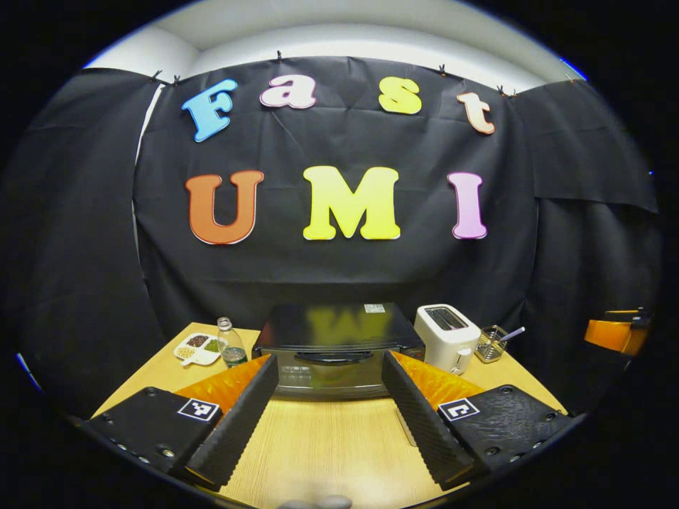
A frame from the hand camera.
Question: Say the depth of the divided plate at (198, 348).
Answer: 50.7 centimeters

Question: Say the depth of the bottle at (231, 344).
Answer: 39.2 centimeters

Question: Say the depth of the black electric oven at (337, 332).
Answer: 40.6 centimeters

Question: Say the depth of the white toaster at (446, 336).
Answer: 42.4 centimeters

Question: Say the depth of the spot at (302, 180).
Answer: 70.0 centimeters

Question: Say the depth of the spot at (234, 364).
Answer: 39.3 centimeters

